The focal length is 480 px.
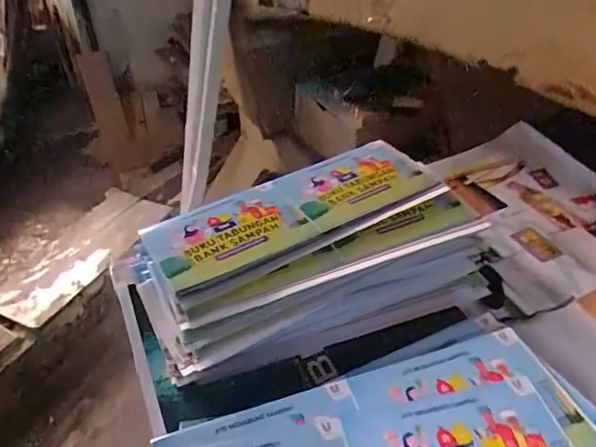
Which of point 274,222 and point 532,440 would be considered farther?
point 274,222

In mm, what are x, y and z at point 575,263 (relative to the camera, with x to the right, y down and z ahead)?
(309, 44, 542)

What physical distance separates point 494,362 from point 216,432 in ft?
0.748

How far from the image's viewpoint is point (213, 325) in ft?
1.356

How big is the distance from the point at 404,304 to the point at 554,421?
0.561ft

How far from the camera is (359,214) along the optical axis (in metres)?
0.497

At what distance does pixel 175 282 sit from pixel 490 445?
278 millimetres

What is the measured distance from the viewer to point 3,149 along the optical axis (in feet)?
6.343

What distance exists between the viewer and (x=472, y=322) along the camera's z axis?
446mm

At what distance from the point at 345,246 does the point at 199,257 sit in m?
0.142

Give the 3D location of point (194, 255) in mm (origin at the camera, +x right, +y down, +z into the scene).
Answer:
(-99, 30, 456)

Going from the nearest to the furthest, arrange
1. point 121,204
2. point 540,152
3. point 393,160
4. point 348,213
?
point 348,213, point 393,160, point 540,152, point 121,204

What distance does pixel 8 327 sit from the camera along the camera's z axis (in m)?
1.289

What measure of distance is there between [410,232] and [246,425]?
25.0cm

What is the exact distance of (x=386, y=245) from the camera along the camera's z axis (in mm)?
474

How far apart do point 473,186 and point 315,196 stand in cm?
26.2

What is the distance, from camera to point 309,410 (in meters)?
0.367

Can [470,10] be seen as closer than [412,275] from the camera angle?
No

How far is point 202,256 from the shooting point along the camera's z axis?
17.91 inches

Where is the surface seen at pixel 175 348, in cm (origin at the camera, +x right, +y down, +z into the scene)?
(-10.5, 10.7, 40.9)

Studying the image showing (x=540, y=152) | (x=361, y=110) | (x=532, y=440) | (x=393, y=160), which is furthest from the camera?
(x=361, y=110)

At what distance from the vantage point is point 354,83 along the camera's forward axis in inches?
36.24

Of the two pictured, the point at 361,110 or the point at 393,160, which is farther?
the point at 361,110
